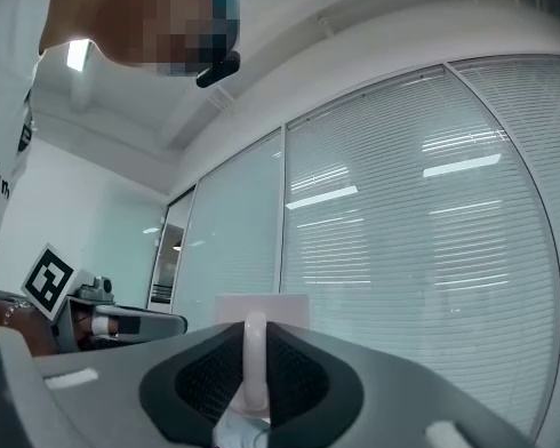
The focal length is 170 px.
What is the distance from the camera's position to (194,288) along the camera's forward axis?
1.142 m

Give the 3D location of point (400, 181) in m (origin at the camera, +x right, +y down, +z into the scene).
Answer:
(0.480, -0.177, 0.623)

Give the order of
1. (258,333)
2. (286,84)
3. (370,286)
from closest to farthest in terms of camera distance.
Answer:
(258,333) < (370,286) < (286,84)

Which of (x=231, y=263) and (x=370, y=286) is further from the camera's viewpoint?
(x=231, y=263)

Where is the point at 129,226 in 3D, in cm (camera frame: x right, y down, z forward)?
(-201.9, -0.7, 183.7)

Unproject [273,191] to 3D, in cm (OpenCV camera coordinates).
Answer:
(-3.5, -19.0, 100.2)

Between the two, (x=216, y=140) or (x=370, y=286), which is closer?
(x=370, y=286)

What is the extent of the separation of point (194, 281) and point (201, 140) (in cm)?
208.2

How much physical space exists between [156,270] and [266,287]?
2057 mm

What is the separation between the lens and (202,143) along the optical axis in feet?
7.107

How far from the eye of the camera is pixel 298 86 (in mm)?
1274

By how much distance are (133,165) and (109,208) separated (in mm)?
796

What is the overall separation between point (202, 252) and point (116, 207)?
1718 millimetres

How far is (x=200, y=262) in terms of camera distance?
3.960 feet

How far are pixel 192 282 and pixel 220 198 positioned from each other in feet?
2.351

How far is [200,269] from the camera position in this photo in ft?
3.863

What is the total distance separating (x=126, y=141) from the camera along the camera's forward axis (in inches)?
77.84

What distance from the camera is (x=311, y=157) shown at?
37.43 inches

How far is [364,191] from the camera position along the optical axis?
0.702m

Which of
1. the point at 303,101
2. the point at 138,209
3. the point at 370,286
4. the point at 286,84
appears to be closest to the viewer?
the point at 370,286

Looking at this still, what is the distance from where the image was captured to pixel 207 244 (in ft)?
4.054

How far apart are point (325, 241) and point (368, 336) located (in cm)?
39.7

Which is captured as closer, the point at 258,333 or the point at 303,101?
the point at 258,333
